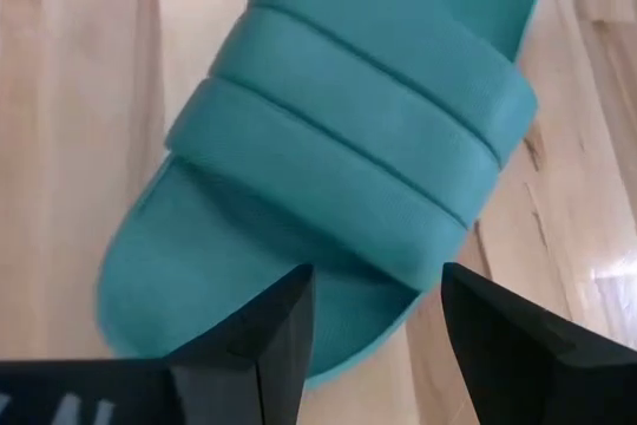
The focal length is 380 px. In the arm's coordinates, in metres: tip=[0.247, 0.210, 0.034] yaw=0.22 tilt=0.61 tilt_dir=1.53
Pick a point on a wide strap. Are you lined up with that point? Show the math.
Wide strap: pixel (352, 154)
Going straight down, the gripper lands at: (360, 282)
Error right in the picture ≈ -0.009 m
Error up in the picture ≈ 0.037 m
Picture right, in the arm's axes = (cos(yaw), sin(yaw)) = (cos(0.22), sin(0.22)) = (0.976, 0.218)
Picture up, in the arm's axes = (-sin(yaw), cos(yaw)) = (-0.218, 0.976)
Move = error right · picture right + error up · picture up = -0.009 · (0.976, 0.218) + 0.037 · (-0.218, 0.976) = (-0.017, 0.034) m
Goal = tip + move = (0.247, 0.210) + (-0.017, 0.034) = (0.230, 0.244) m
Length of the move = √((-0.017)² + 0.034²) = 0.038 m
Lined up (within 0.02 m)? 0.038 ≥ 0.02, so no
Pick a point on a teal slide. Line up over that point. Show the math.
Teal slide: pixel (340, 177)
Going straight down, the gripper lands at: (360, 282)
Error right in the picture ≈ -0.013 m
Error up in the picture ≈ 0.030 m
Picture right, in the arm's axes = (cos(yaw), sin(yaw)) = (cos(0.22), sin(0.22)) = (0.976, 0.218)
Picture up, in the arm's axes = (-sin(yaw), cos(yaw)) = (-0.218, 0.976)
Move = error right · picture right + error up · picture up = -0.013 · (0.976, 0.218) + 0.030 · (-0.218, 0.976) = (-0.019, 0.026) m
Goal = tip + move = (0.247, 0.210) + (-0.019, 0.026) = (0.228, 0.236) m
Length of the move = √((-0.019)² + 0.026²) = 0.032 m
Lined up before moving (within 0.02 m)? 0.032 ≥ 0.02, so no
